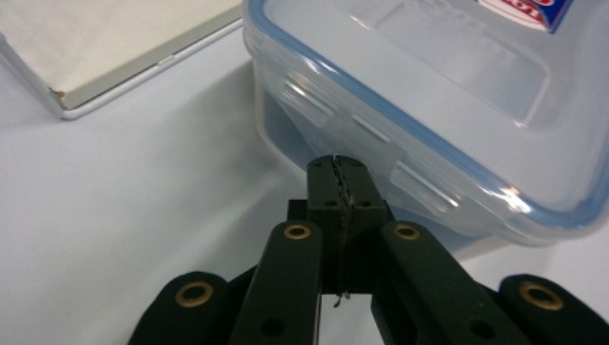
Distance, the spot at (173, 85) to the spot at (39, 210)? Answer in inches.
3.2
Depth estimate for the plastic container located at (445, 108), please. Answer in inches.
6.9
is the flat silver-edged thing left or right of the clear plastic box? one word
left
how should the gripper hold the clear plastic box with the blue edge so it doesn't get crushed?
gently, by the lid's rim
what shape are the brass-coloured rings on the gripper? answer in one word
round
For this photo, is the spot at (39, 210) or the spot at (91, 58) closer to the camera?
spot at (39, 210)
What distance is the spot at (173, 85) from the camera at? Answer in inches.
6.4
